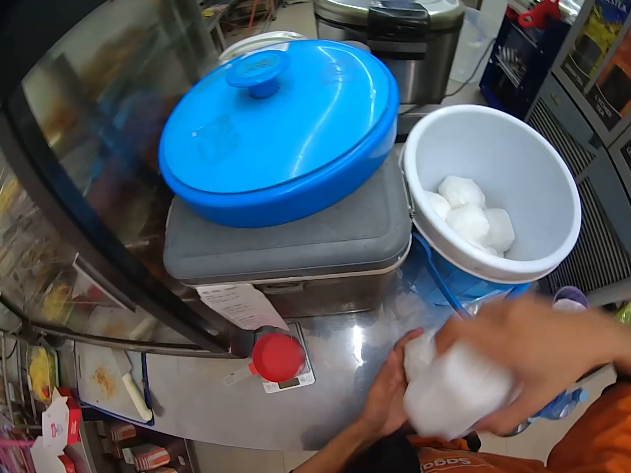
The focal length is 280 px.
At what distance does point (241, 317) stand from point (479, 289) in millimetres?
326

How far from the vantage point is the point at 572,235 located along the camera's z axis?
0.738 ft

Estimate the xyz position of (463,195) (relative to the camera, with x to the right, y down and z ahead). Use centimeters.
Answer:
(25.7, -7.6, 43.4)

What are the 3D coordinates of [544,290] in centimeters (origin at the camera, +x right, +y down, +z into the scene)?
(54.5, 12.7, 48.4)

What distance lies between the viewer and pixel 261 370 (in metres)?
0.457

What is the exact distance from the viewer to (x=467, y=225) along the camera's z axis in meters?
0.397

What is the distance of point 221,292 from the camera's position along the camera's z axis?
26.4 centimetres

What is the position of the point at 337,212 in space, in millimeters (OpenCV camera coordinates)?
(18, -20, 228)

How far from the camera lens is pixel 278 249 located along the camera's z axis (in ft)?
0.737

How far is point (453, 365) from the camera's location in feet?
0.475

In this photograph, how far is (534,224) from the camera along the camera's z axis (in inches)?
13.75

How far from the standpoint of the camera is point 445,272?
310 mm

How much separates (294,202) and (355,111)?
93mm

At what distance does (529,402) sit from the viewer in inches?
4.30

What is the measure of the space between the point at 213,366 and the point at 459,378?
0.523 metres

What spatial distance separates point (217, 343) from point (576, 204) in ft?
1.824
